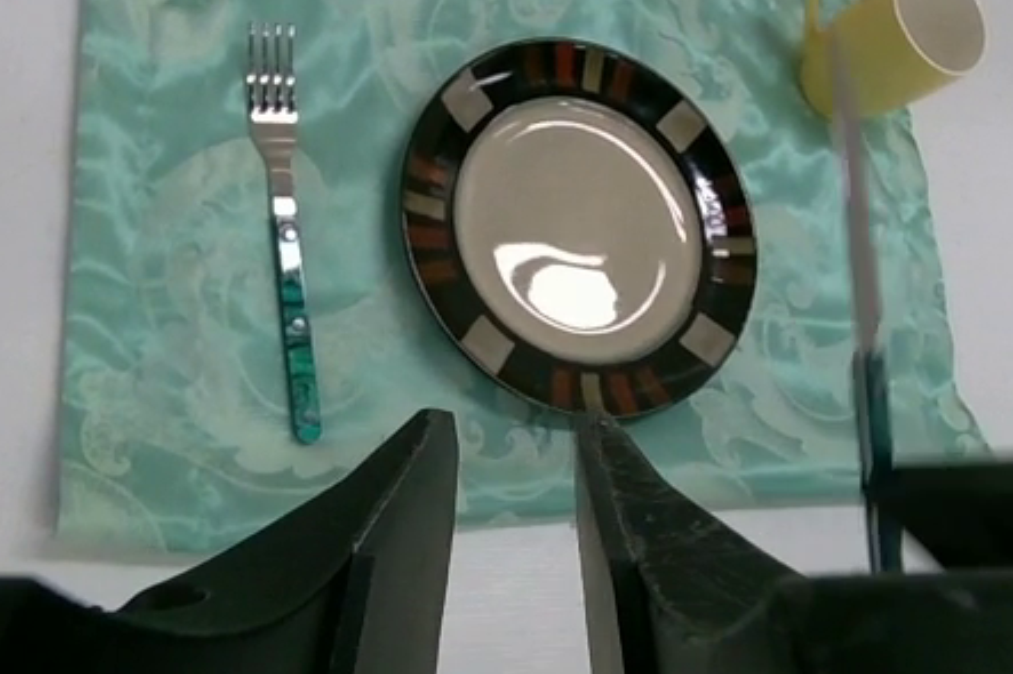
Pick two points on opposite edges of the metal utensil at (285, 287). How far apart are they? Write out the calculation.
Real size ≈ 21.9 cm
Edge pixels: (267, 22), (296, 437)
Size in the image = √((296 - 267)² + (437 - 22)²) = 416 px
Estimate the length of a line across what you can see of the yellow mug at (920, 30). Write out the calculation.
Real size ≈ 11.1 cm
Edge pixels: (806, 30), (984, 30)
Size in the image = 984 - 806 = 178 px
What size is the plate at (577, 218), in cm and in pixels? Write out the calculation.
Real size ≈ 22.4 cm
Edge pixels: (489, 53), (666, 406)
Size in the image = √((666 - 489)² + (406 - 53)²) = 395 px
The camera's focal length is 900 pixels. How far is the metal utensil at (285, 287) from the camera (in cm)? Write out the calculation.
Distance = focal length × real size / size in the image = 900 × 21.9 / 416 = 47.4 cm
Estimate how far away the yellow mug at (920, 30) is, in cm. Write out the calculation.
Distance = focal length × real size / size in the image = 900 × 11.1 / 178 = 56.1 cm
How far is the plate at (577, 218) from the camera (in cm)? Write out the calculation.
Distance = focal length × real size / size in the image = 900 × 22.4 / 395 = 51.0 cm
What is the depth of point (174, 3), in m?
0.452
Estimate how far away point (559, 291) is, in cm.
50.9
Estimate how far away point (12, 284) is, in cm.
40.0
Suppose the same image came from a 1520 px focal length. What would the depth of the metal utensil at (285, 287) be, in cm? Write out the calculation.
Distance = focal length × real size / size in the image = 1520 × 21.9 / 416 = 80.0 cm
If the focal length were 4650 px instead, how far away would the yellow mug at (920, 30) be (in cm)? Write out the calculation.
Distance = focal length × real size / size in the image = 4650 × 11.1 / 178 = 290.0 cm
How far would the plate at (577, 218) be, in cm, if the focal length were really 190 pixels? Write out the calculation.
Distance = focal length × real size / size in the image = 190 × 22.4 / 395 = 10.8 cm
